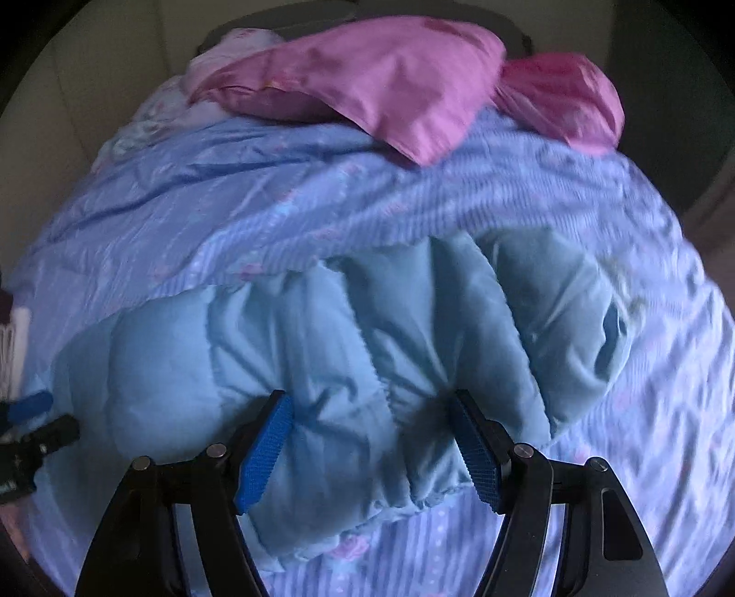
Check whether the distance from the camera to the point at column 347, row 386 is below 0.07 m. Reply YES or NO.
NO.
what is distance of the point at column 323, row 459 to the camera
10.8 cm.
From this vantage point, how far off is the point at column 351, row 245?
21.3 cm.
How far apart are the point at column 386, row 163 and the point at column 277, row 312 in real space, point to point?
21.8 cm.
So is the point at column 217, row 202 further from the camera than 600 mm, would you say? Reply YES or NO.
NO.
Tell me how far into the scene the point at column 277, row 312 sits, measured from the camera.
12.2 cm.
